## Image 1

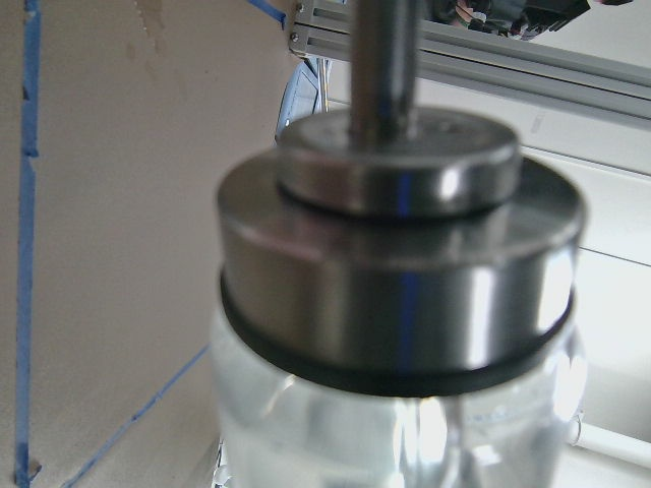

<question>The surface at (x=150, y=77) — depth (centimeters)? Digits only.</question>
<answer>33.0</answer>
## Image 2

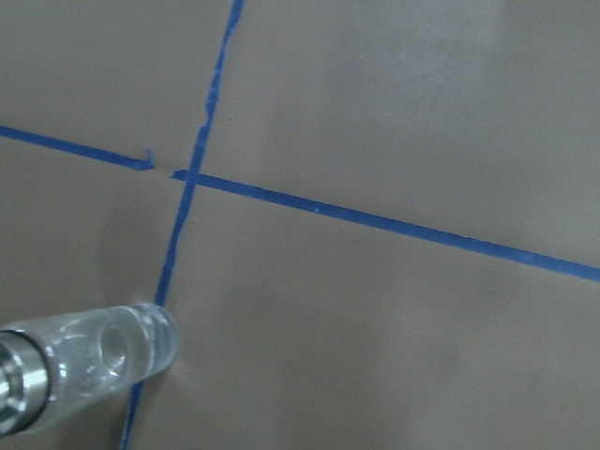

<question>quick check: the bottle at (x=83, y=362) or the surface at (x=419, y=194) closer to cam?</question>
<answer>bottle at (x=83, y=362)</answer>
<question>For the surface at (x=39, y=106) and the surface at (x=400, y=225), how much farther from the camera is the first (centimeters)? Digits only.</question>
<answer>5.5</answer>
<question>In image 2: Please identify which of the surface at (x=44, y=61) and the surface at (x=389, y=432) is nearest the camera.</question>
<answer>surface at (x=389, y=432)</answer>
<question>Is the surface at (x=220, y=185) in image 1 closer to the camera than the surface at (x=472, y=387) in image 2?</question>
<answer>Nope.</answer>
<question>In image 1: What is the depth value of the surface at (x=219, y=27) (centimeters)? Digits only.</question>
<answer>40.5</answer>
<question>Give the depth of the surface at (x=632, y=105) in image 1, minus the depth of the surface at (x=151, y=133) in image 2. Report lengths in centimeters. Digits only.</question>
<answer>12.2</answer>
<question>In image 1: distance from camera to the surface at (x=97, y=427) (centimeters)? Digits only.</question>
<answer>39.0</answer>
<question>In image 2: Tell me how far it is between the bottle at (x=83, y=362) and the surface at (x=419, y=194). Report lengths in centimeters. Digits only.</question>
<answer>26.9</answer>
